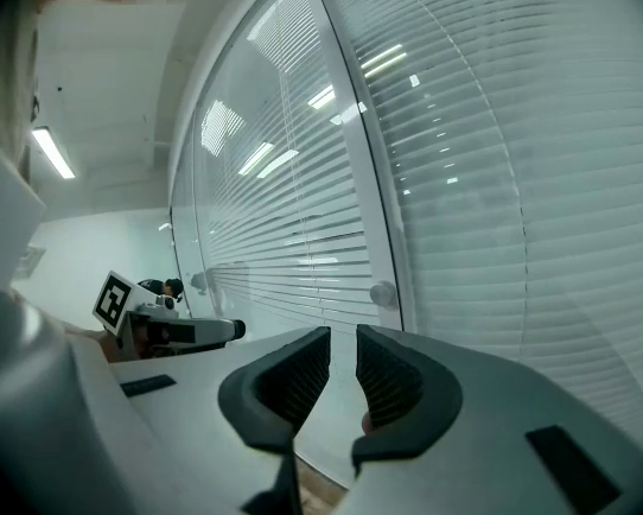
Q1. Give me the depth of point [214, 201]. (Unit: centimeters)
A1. Around 73.0 centimeters.

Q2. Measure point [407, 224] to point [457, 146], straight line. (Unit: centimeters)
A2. It's about 11.9 centimeters.

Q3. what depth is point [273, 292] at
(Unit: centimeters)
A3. 48.8 centimeters or so.

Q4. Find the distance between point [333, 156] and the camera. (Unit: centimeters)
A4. It's 27.7 centimeters away.

